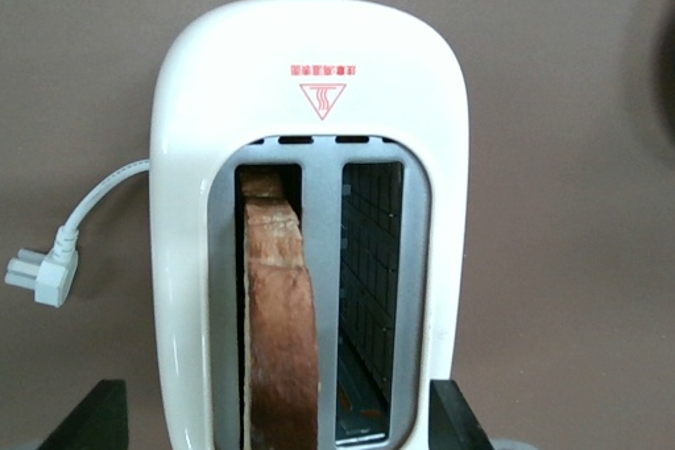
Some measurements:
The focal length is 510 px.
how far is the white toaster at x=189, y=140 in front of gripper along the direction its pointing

2.3 centimetres along the approach axis.

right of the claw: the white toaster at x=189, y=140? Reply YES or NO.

NO

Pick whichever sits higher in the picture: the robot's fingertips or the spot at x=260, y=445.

The robot's fingertips are higher in the picture.

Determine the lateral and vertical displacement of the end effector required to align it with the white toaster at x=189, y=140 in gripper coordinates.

The gripper should go 3.3 centimetres to the left and 8.0 centimetres up.

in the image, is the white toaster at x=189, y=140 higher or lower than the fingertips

In the image, the white toaster at x=189, y=140 appears higher than the fingertips.

